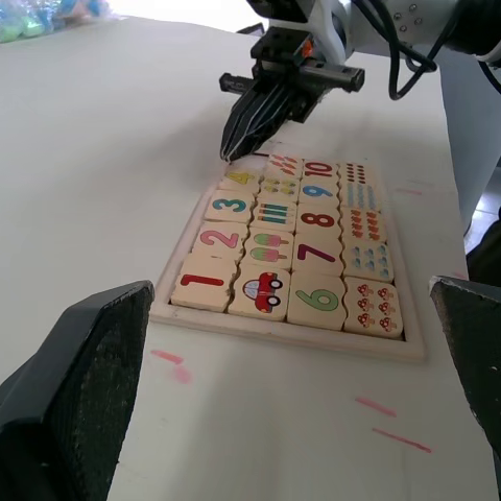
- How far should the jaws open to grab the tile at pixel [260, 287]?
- 2.7 cm.
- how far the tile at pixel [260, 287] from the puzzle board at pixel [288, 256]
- 3.2 cm.
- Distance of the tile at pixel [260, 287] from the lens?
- 20.8 cm.
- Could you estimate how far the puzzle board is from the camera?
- 23.1 cm.
